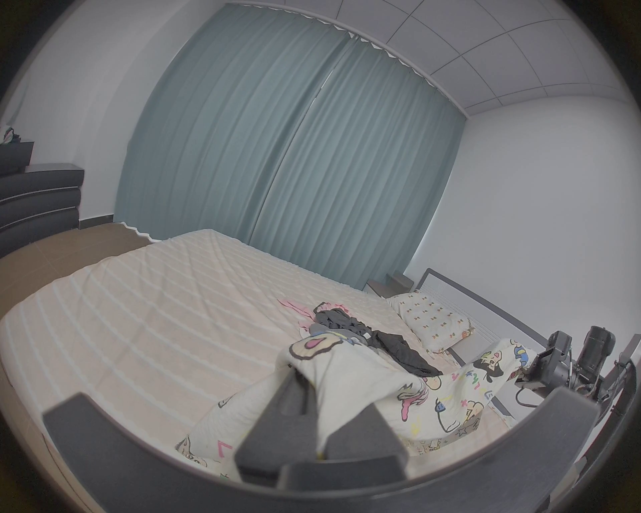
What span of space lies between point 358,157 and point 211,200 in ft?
4.553

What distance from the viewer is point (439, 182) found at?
162.3cm

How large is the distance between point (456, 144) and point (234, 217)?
8.547 feet

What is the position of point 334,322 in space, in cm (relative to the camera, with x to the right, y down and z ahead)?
(6.1, 28.0, 69.8)

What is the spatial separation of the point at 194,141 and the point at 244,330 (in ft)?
5.480

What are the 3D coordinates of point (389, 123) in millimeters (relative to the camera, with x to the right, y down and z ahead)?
(692, -1301, 1373)

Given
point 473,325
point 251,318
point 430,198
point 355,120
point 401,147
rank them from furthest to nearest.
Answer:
1. point 430,198
2. point 401,147
3. point 355,120
4. point 473,325
5. point 251,318

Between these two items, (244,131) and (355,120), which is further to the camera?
(355,120)

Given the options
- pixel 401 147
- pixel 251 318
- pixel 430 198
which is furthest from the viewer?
pixel 430 198

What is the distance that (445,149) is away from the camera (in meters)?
1.510

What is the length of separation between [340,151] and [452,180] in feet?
4.353

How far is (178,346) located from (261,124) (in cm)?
163.1

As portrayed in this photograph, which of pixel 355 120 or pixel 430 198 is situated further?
pixel 430 198

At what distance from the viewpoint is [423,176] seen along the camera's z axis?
1583mm

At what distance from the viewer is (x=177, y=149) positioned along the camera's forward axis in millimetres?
1144

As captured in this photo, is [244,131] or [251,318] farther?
[244,131]

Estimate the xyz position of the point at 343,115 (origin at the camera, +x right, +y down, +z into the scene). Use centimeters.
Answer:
(21.5, -128.0, 130.1)

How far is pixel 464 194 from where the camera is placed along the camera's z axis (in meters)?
1.353

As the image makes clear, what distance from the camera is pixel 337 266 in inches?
68.15

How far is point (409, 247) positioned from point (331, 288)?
1.157 meters

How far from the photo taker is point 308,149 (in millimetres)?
1356

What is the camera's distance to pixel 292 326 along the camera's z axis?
0.660 meters

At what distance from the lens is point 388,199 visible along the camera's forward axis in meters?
1.609
